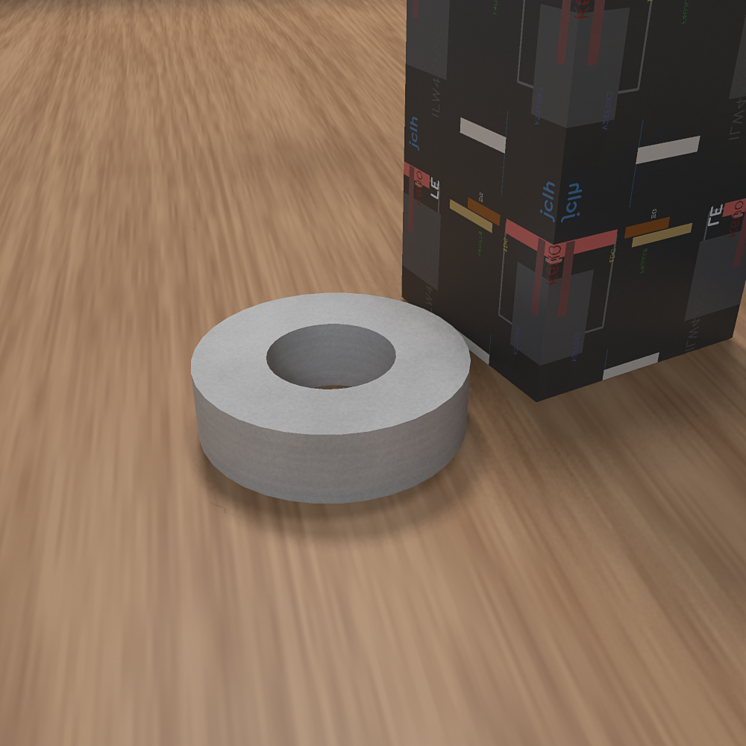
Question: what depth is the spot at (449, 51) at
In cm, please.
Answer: 23.4 cm

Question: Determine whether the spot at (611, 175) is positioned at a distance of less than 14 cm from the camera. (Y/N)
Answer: N

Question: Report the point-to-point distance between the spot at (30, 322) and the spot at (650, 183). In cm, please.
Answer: 18.4 cm

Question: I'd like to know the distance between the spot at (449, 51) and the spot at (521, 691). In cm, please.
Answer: 15.7 cm

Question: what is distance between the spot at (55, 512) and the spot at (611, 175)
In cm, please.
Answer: 14.9 cm

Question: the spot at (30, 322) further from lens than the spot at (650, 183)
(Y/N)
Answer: Y

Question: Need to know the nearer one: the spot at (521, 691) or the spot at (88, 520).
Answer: The spot at (521, 691)

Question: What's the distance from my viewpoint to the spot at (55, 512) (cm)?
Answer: 20.2 cm

